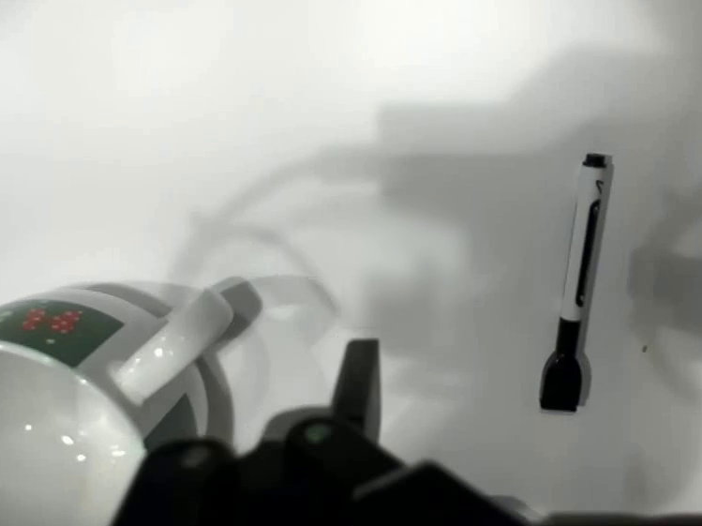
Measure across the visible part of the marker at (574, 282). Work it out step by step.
Actual size ≈ 12.2 cm
Endpoints: (558, 410), (592, 153)
Size in the image = √((592 - 558)² + (410 - 153)²) = 259 px
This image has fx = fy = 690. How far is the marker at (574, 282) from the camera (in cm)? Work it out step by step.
Depth = focal length · actual size / size in the image = 690 · 12.2 / 259 = 32.5 cm
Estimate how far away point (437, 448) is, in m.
0.352
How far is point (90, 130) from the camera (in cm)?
30.8
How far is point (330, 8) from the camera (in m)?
0.289
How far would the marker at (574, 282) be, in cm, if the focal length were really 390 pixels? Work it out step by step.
Depth = focal length · actual size / size in the image = 390 · 12.2 / 259 = 18.4 cm
